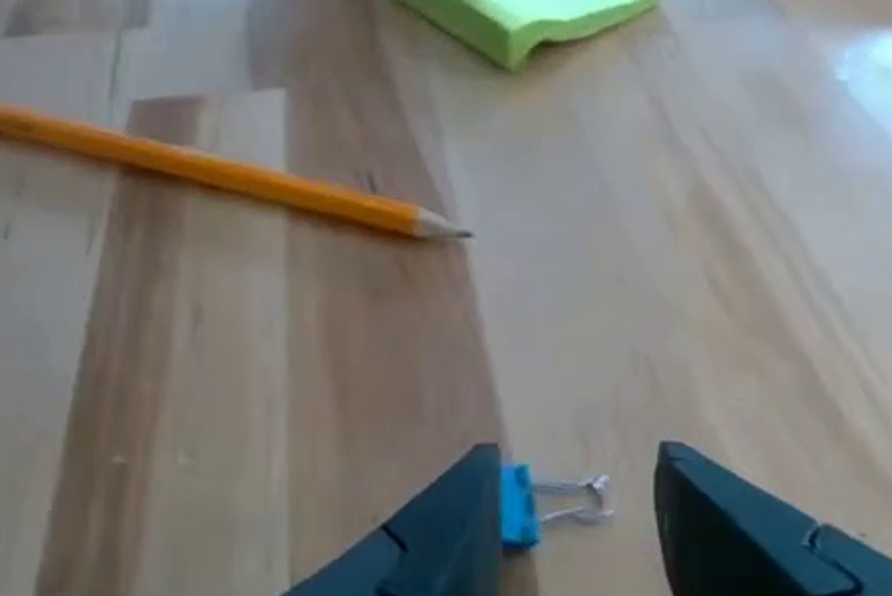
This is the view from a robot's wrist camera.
Is the small blue binder clip at pixel (518, 507)'s pixel column index in the image lower than the orange pencil at pixel (178, 156)'s?
[a] no
[b] yes
-> a
Which one, the orange pencil at pixel (178, 156) or the small blue binder clip at pixel (518, 507), is not the leftmost of the two?
[a] the orange pencil
[b] the small blue binder clip
-> b
